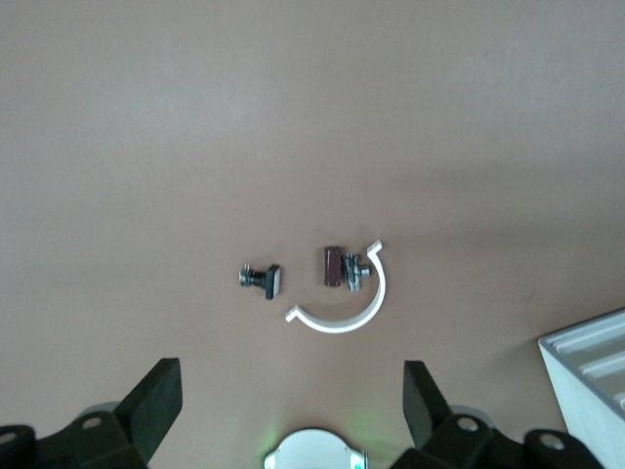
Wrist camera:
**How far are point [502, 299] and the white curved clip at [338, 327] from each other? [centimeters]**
27.6 cm

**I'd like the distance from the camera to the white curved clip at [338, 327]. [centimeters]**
63.3 cm

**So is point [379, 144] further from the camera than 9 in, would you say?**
yes

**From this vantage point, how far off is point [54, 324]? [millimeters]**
665 mm

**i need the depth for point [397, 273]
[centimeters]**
61.7 cm

